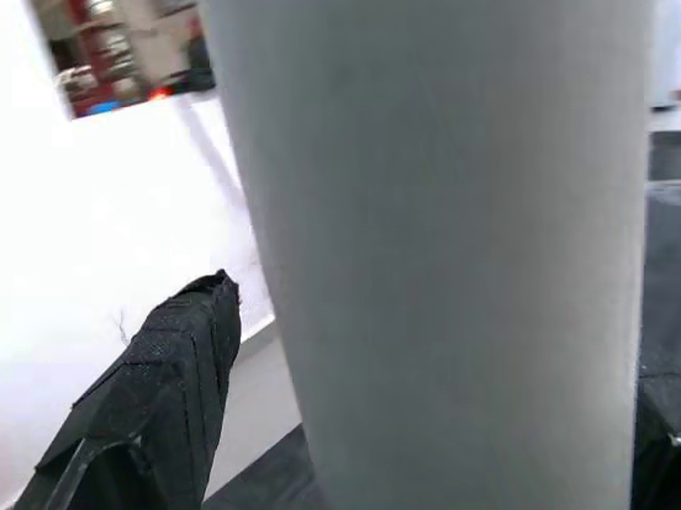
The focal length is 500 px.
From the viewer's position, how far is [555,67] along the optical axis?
36 millimetres

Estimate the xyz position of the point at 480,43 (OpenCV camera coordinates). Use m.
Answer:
(0.010, -0.015, 0.035)

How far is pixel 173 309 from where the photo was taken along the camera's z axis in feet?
0.27

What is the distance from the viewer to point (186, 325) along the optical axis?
0.253 ft

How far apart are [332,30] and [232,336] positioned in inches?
2.66

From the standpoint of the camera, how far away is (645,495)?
0.07 meters

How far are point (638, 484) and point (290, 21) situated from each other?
0.227 feet

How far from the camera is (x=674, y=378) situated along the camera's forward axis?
2.66 inches

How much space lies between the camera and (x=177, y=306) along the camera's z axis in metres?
0.09

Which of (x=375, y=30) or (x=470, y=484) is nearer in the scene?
(x=375, y=30)

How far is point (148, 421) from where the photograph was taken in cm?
6.1

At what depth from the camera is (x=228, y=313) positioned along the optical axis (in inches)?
3.61

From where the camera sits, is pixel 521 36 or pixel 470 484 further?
pixel 470 484

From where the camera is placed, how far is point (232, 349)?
9.2 centimetres

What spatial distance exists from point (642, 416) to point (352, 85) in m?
0.06

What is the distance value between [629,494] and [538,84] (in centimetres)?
5.8

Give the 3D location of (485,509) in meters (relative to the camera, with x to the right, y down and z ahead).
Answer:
(0.017, 0.029, 0.059)

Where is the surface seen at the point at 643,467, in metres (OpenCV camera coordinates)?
(0.038, 0.027, 0.064)
